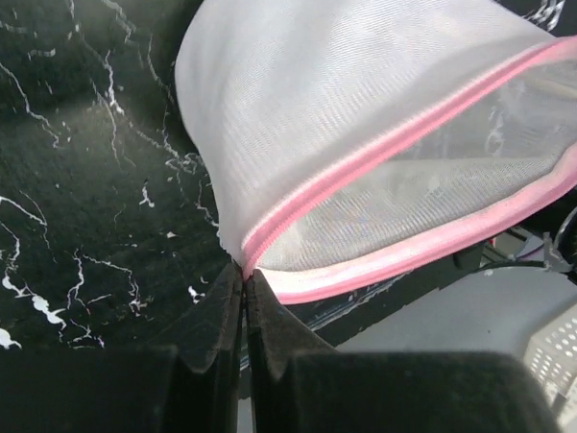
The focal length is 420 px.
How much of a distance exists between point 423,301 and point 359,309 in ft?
0.340

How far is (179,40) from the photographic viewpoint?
23.0cm

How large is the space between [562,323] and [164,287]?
69.1cm

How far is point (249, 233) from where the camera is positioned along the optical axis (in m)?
0.130

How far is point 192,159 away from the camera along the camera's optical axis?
26.9 cm

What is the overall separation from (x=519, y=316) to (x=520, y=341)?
8.3 centimetres

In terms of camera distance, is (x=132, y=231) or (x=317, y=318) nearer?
(x=132, y=231)

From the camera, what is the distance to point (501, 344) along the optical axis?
0.690 meters

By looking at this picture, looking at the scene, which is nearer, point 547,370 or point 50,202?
point 50,202

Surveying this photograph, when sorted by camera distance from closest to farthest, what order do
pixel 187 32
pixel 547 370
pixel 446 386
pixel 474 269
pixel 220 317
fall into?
pixel 446 386 → pixel 220 317 → pixel 187 32 → pixel 474 269 → pixel 547 370

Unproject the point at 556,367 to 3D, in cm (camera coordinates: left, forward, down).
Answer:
(-41.4, 67.7, 23.5)

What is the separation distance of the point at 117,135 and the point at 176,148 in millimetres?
37

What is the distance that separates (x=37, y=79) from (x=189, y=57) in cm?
7.9

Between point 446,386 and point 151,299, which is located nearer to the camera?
point 446,386

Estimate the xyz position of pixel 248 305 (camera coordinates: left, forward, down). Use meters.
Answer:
(0.010, 0.102, 0.022)

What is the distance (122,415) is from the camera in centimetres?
2.9

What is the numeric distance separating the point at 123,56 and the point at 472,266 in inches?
17.87

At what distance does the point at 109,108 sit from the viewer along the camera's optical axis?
0.228 m

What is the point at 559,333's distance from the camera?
2.313ft

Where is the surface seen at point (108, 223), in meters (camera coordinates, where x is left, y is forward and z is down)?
(0.118, 0.260, 0.004)

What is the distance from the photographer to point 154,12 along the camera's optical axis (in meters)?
0.217

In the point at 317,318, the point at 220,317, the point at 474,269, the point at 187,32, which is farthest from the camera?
the point at 474,269

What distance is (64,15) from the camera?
0.645 ft
